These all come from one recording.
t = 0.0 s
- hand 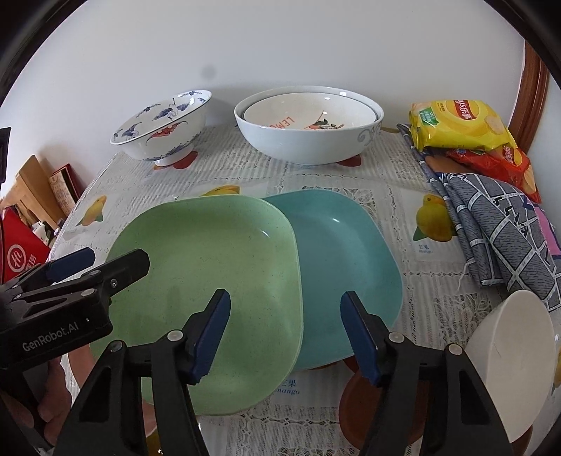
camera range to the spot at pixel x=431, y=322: 14.0 cm
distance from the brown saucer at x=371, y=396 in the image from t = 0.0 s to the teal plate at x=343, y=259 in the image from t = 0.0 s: 11.2 cm
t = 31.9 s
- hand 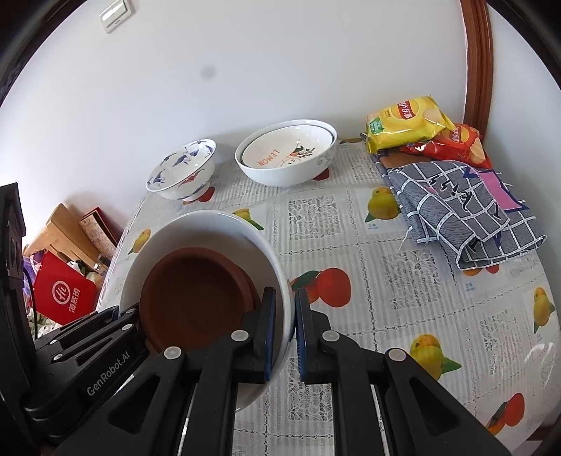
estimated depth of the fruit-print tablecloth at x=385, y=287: 24.2 cm
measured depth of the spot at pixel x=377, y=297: 23.8 cm
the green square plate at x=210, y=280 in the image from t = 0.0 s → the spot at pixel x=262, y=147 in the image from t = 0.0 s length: 16.3 cm
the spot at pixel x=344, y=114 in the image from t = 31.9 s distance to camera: 43.1 cm
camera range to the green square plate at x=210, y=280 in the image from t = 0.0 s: 14.1 cm
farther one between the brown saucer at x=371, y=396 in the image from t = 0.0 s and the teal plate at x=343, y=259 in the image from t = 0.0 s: The teal plate
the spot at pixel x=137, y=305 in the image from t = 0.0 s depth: 12.5 cm
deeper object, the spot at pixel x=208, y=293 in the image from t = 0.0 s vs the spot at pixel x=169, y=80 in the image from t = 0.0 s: The spot at pixel x=169, y=80 in the image from t = 0.0 s
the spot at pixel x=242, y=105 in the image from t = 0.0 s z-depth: 25.8 cm
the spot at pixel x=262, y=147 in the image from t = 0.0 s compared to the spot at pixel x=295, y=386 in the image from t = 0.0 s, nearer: The spot at pixel x=295, y=386 in the image from t = 0.0 s
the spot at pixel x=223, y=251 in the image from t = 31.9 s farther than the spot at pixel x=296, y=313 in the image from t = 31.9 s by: 4.4 cm
